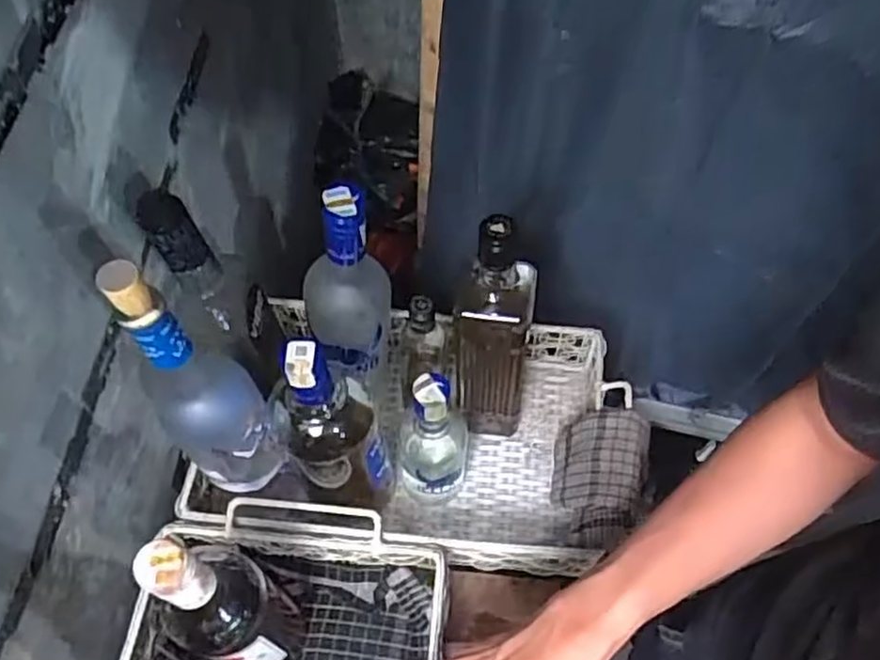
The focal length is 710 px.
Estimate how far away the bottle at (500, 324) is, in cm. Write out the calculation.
Edge pixels: (505, 215), (477, 434)
Physical span ≈ 19.9 cm
Span in the image = √((505 − 477)² + (434 − 215)²) = 221 px
Distance from the camera = focal length × physical span ÷ span in the image = 710 × 19.9 ÷ 221 = 63.9 cm
